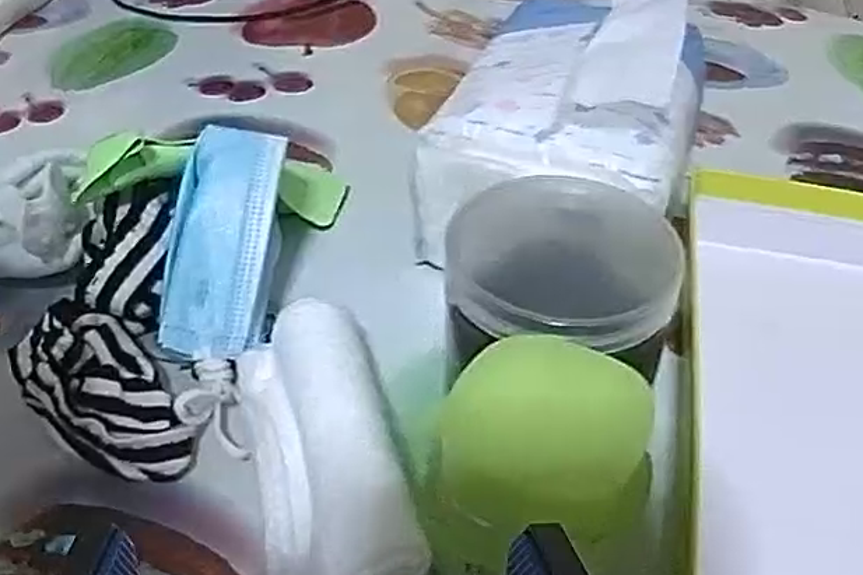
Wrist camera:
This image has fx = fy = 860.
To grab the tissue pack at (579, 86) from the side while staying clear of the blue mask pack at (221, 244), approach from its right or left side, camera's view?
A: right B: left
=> A
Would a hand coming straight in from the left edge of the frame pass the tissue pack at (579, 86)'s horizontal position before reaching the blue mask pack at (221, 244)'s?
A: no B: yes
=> A
